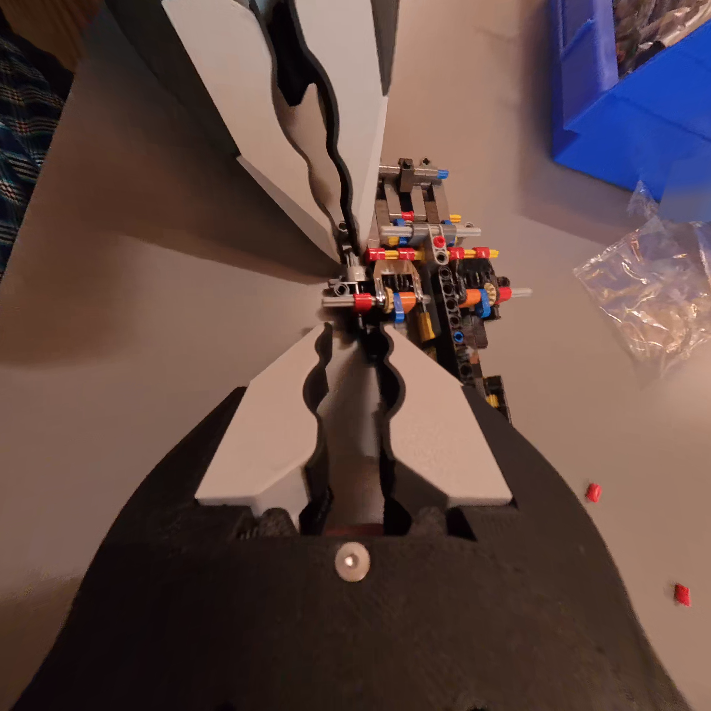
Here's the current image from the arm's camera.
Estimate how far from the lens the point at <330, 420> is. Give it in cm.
15.3

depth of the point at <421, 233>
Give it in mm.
156

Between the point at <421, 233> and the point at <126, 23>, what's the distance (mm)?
128

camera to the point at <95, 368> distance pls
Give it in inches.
5.2

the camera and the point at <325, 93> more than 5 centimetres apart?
yes

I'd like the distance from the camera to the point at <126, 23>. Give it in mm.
89

